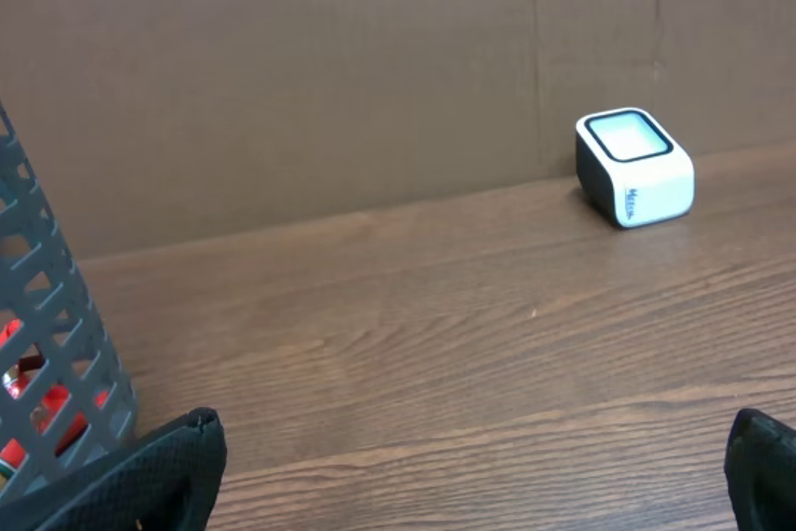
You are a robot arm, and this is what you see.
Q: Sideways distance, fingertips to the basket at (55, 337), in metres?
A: 0.219 m to the left
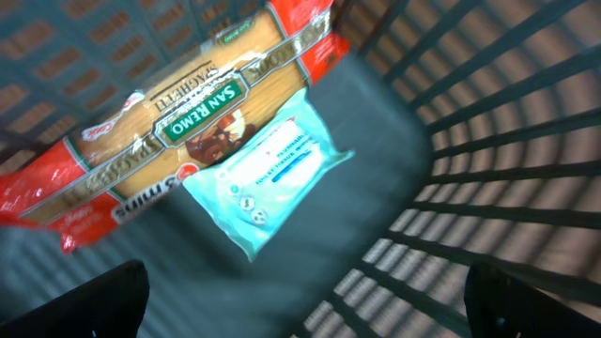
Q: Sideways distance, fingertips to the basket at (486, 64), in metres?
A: 0.128 m to the right
